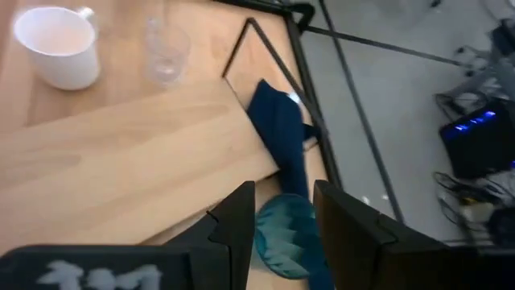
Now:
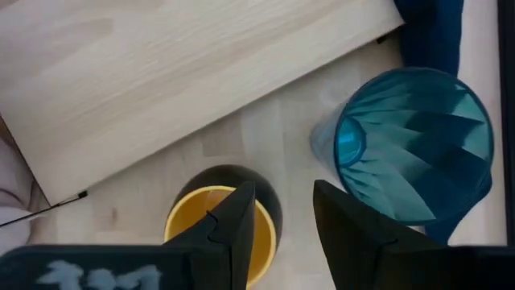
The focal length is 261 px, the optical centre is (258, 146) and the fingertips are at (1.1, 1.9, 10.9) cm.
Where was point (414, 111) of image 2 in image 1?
[291, 218]
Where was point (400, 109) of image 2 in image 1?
[283, 218]
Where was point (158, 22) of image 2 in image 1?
[121, 159]
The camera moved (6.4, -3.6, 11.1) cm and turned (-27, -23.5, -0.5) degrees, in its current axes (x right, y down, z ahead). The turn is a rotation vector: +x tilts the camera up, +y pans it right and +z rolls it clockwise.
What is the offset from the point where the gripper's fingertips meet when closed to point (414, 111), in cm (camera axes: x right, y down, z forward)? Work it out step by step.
Same point in image 1: (291, 218)
Lens distortion: small
Corrected for the turn = (291, 218) rotated by (27, 23.5, 0.5) degrees = (413, 93)
Disparity in y = 93 − 111 = -18 px
Pixels from centre = 93 − 146 = -53 px
Depth = (focal length × move down − pixels from centre × move ahead) / disparity = (261 × (-3.6) − (-53) × 11.1) / (-18) = (-939.6 − (-588.3)) / (-18) = -351.3 / (-18) = 19.5 cm
Right of the camera = (x − centre x) × depth / focal length = (414 − 258) × 19.5 / 261 = 11.7 cm
Down from the camera = (y − centre y) × depth / focal length = (111 − 146) × 19.5 / 261 = -2.6 cm
From the fingertips = (right, down, depth) − fingertips = (11.7, -2.6, 19.5) − (1.1, 1.9, 10.9) = (10.6, -4.5, 8.6) cm
Between the fingers? no
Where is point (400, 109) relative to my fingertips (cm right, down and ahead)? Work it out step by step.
Same point in image 1: (283, 218)
Lens distortion: small, but the parallax is too slight for a reliable depth
Estimated depth ≈ 20.3 cm
Right of the camera = (x − centre x) × depth / focal length = (400 − 258) × 20.3 / 261 = 11.0 cm
Down from the camera = (y − centre y) × depth / focal length = (109 − 146) × 20.3 / 261 = -2.9 cm
From the fingertips = (right, down, depth) − fingertips = (11.0, -2.9, 20.3) − (1.1, 1.9, 10.9) = (9.9, -4.8, 9.4) cm
Between the fingers? no
